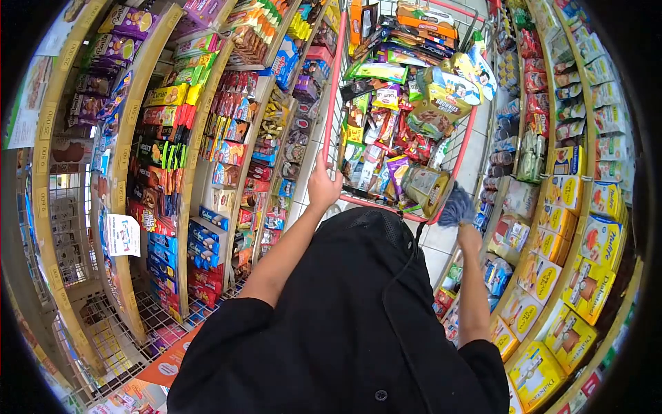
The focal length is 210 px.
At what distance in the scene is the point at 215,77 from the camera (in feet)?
1.409

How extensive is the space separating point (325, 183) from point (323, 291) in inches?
11.05

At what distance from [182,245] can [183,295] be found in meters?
0.177

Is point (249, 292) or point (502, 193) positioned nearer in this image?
point (249, 292)

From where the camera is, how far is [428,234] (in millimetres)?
1160

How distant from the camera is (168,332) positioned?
47.8 centimetres

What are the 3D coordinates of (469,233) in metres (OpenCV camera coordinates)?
(0.382, 0.068, 0.464)

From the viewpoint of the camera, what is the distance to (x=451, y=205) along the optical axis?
0.586 m

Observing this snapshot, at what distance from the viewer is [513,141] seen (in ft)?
2.264

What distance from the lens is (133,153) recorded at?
429mm

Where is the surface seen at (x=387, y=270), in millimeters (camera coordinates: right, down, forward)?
(103, 103, 324)

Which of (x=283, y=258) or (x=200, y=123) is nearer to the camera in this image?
(x=283, y=258)

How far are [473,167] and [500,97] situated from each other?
0.500 m

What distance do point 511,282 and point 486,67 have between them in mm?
716

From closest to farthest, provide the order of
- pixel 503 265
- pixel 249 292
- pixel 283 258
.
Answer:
pixel 249 292
pixel 283 258
pixel 503 265

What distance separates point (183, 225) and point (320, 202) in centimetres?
38.9

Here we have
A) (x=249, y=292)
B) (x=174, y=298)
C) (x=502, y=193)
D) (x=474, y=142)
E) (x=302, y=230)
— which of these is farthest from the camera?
(x=474, y=142)

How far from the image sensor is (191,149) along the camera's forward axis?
45.8 centimetres

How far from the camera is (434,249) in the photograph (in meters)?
1.141

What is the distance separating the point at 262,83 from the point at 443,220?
2.566ft

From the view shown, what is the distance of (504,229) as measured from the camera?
697 millimetres

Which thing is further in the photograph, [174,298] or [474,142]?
[474,142]

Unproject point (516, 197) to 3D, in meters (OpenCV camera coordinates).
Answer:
(0.831, -0.041, 0.634)
